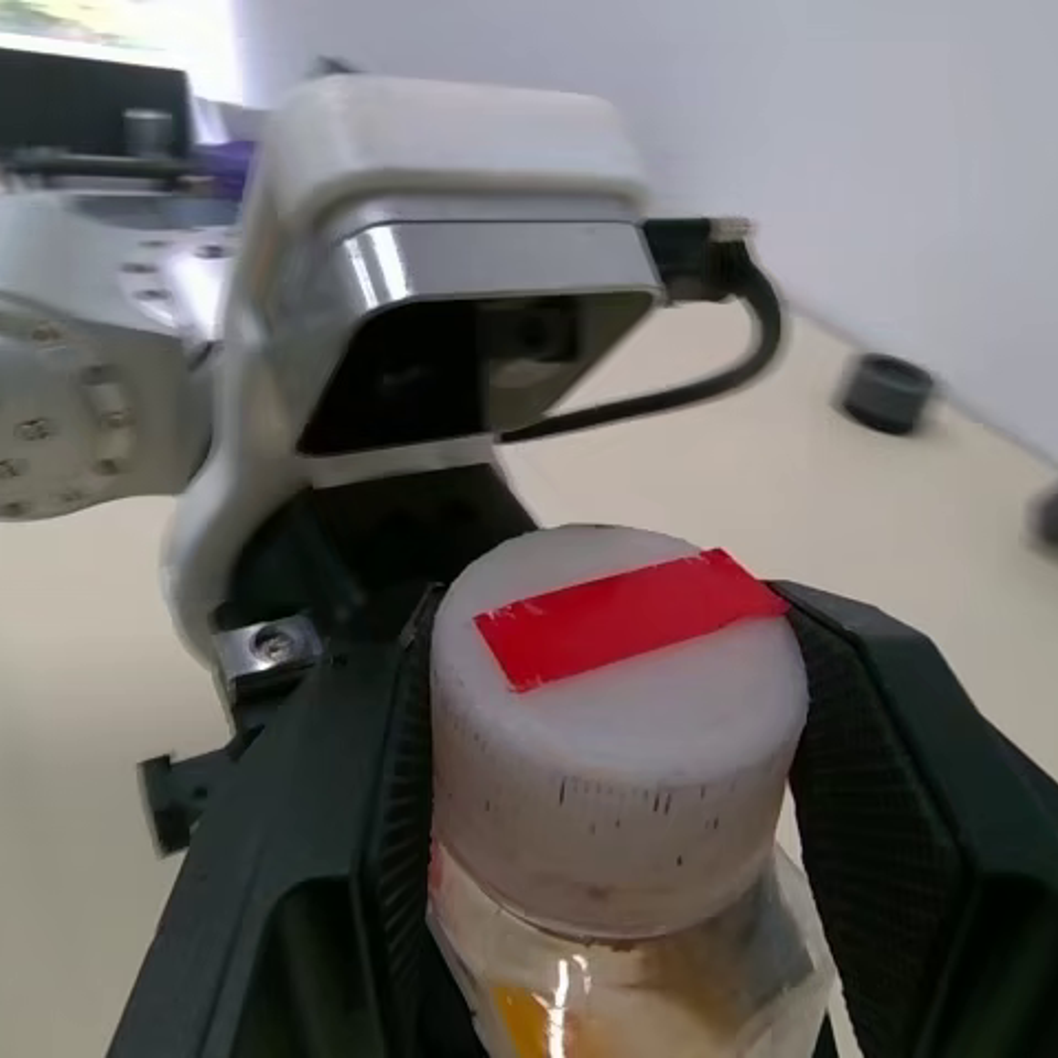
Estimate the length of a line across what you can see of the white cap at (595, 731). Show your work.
Real span ≈ 3.4 cm
Edge pixels: (435, 731), (799, 731)
Span in pixels = 799 − 435 = 364 px
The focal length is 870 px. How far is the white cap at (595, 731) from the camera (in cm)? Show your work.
Depth = focal length × real span / span in pixels = 870 × 3.4 / 364 = 8.1 cm
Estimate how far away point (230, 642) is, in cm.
13.7
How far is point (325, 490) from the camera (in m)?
0.146
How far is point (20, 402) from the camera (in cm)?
17.7
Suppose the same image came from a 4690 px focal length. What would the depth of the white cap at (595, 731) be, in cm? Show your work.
Depth = focal length × real span / span in pixels = 4690 × 3.4 / 364 = 43.8 cm
